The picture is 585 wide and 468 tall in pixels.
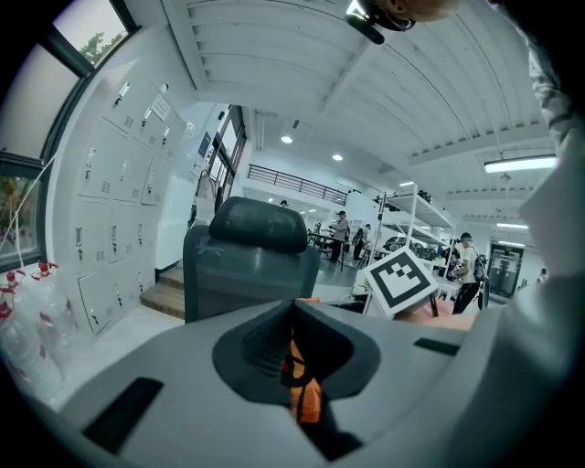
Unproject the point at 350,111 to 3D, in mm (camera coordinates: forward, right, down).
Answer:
(1557, 857, -1808)

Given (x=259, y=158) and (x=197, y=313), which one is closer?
(x=197, y=313)

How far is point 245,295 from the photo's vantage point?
1.482 ft

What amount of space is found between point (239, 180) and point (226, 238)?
200.61 inches

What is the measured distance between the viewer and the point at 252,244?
1.631 ft

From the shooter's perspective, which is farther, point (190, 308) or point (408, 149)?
point (408, 149)

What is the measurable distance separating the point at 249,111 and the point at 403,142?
456.4 centimetres

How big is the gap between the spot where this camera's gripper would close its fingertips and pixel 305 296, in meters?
0.480

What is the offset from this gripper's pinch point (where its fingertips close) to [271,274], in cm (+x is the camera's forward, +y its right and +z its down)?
(39.9, -8.8, 9.9)

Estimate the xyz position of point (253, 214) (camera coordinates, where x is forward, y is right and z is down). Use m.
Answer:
(0.489, -0.140, -0.073)

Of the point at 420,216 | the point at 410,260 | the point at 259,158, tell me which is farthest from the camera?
the point at 259,158

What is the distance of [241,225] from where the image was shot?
0.465m

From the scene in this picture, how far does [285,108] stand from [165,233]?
2233 millimetres

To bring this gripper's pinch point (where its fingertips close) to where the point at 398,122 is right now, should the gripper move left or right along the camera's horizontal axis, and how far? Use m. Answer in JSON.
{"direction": "right", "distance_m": 1.568}

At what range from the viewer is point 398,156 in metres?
1.996

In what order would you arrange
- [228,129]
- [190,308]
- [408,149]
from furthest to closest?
[228,129], [408,149], [190,308]

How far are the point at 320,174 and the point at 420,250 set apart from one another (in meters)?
4.419

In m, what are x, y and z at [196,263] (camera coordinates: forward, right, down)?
(0.410, -0.322, 0.099)

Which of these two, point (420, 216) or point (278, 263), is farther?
point (420, 216)

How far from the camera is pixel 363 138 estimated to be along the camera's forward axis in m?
1.841

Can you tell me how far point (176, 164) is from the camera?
1.566 m

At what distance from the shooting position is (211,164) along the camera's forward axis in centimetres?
320.2

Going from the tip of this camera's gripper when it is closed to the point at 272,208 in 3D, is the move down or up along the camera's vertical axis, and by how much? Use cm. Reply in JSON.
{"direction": "up", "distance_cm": 15.3}

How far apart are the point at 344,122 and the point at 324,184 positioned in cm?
350.7

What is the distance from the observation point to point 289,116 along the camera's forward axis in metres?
1.665

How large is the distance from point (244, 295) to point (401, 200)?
2.441m

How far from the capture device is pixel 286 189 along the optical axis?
4.995 m
